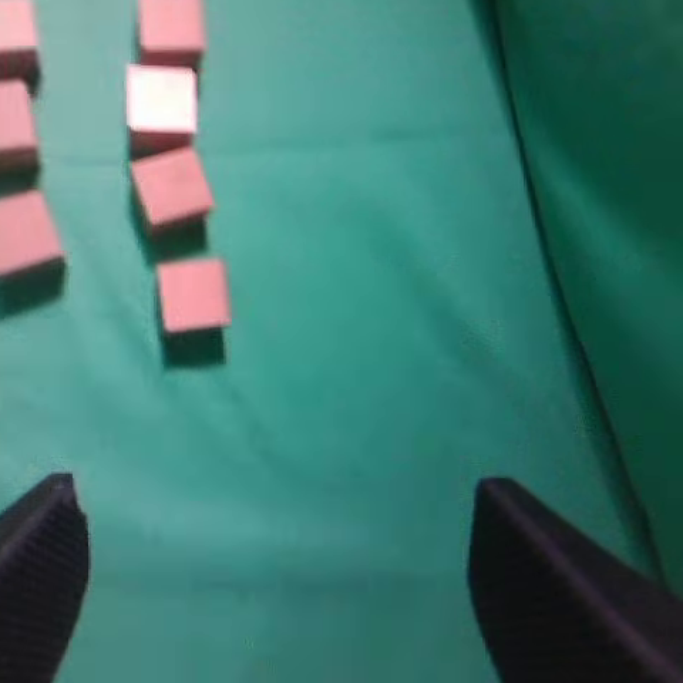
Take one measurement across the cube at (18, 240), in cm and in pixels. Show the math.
Real span ≈ 3.3 cm
Edge pixels: (6, 198), (28, 272)
Span in the image = sqrt((28 - 6)^2 + (272 - 198)^2) = 77 px
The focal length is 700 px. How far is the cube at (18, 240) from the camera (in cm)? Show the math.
Depth = focal length * real span / span in the image = 700 * 3.3 / 77 = 30.0 cm
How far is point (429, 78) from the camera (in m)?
0.391
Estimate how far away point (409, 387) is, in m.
0.361
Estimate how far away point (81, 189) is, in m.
0.338
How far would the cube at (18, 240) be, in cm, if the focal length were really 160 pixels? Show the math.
Depth = focal length * real span / span in the image = 160 * 3.3 / 77 = 6.9 cm
